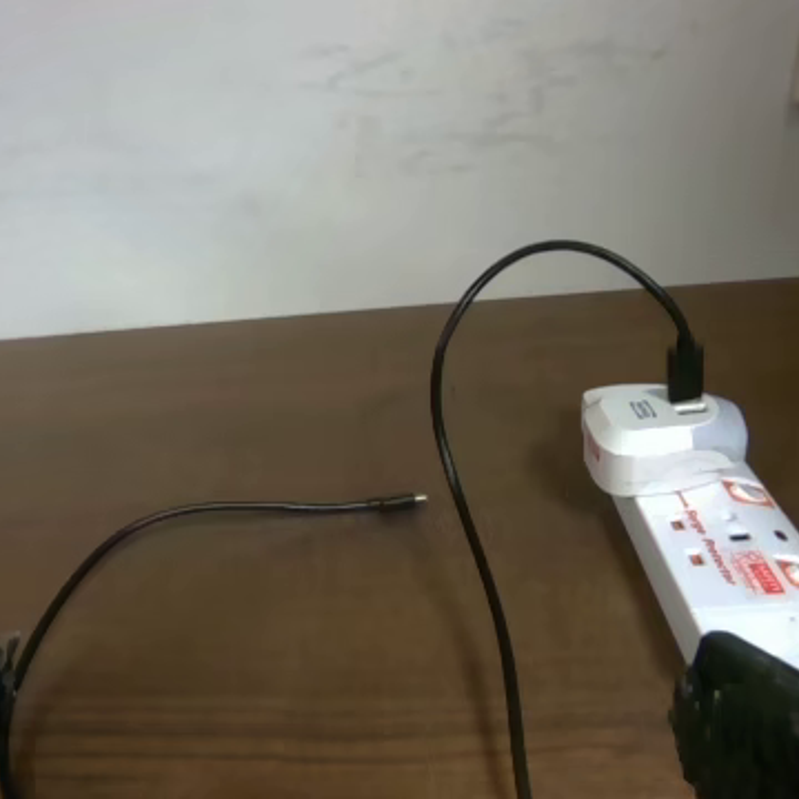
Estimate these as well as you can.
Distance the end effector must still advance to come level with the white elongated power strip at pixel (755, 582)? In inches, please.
It's 6 in.
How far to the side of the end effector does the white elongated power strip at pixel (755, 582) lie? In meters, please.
Estimate: 0.16 m right.
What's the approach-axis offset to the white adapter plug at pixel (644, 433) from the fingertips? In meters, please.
0.22 m along the approach axis.
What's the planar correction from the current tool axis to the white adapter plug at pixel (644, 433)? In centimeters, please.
Go 13 cm right and 8 cm down.
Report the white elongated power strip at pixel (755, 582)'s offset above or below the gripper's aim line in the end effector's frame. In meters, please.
It's 0.11 m down.
